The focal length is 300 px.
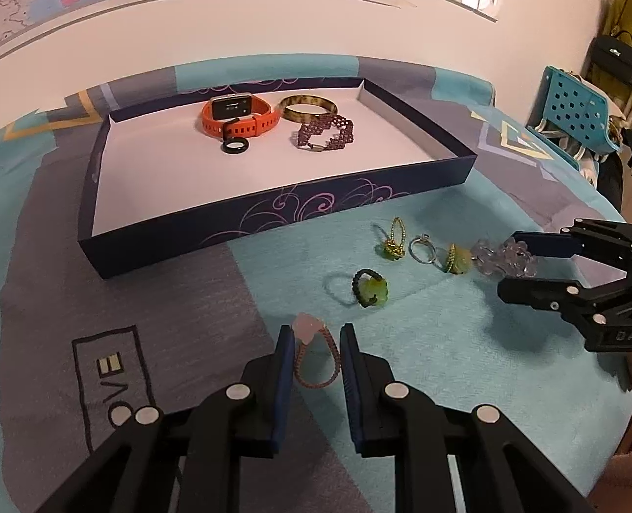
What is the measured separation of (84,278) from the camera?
5.39 inches

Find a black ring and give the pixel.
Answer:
[235, 145]

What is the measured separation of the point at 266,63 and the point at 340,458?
0.397 m

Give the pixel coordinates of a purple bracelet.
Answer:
[325, 134]

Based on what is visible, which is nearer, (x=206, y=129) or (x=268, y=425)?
(x=268, y=425)

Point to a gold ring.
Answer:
[391,240]

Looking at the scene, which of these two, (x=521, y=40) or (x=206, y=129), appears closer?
(x=206, y=129)

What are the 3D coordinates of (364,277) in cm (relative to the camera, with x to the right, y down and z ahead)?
(2.6, 1.1, 15.8)

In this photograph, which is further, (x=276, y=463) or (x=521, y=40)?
(x=521, y=40)

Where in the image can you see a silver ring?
(421,250)

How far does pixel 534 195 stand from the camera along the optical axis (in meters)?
0.260

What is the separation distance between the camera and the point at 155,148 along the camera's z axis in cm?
22.2

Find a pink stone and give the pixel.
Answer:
[316,362]

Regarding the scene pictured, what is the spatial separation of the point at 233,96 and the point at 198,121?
4.1 centimetres

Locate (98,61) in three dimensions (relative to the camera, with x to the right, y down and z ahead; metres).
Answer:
(-0.251, -0.225, 0.223)

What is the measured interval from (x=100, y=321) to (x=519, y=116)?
97.3 cm

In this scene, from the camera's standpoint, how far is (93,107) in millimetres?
244

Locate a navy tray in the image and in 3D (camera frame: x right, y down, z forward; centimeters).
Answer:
(274, 220), at (-2.5, -2.1, 17.6)

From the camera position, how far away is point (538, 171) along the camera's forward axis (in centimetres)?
30.4

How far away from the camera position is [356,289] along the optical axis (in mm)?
143

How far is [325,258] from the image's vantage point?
171mm

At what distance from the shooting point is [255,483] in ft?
0.300
